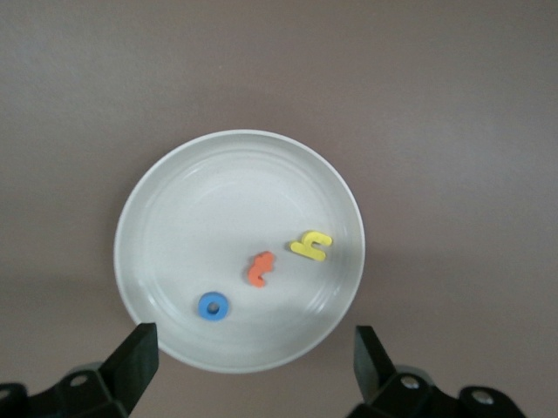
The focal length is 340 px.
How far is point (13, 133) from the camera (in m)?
0.252
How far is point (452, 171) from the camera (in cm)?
32.1
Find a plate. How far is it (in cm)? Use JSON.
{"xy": [173, 183], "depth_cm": 26.6}
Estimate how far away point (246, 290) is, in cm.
29.5
